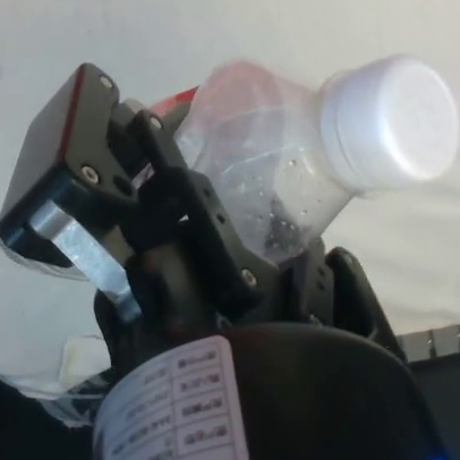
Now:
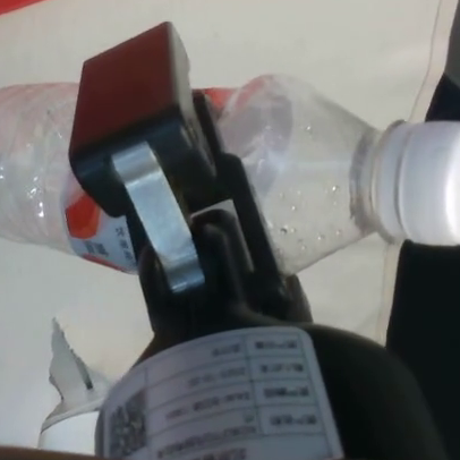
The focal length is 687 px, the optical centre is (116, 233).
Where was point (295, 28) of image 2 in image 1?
out of view
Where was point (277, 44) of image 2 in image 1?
out of view
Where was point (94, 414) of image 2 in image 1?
hidden
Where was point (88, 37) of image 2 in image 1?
out of view
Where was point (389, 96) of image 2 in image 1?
out of view
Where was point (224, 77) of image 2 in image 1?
out of view
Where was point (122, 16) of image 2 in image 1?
out of view
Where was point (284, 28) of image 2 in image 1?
out of view
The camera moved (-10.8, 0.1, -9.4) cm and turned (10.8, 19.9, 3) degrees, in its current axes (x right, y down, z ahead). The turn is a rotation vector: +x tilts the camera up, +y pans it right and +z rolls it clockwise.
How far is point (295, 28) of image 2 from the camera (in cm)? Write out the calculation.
Same point in image 1: out of view, so can't triangulate
Depth by eye ≈ 58.2 cm
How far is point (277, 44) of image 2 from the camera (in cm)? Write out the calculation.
Same point in image 1: out of view, so can't triangulate
Depth by eye ≈ 58.7 cm
